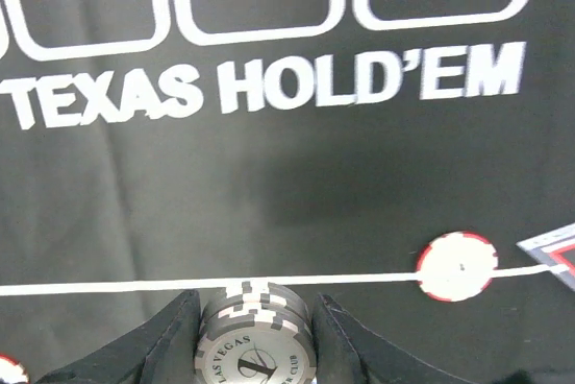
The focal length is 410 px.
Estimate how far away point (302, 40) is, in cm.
18.5
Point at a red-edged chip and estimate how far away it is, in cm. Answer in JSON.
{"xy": [457, 266], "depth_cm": 21.8}
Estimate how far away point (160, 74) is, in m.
0.194
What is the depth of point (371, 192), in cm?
21.1
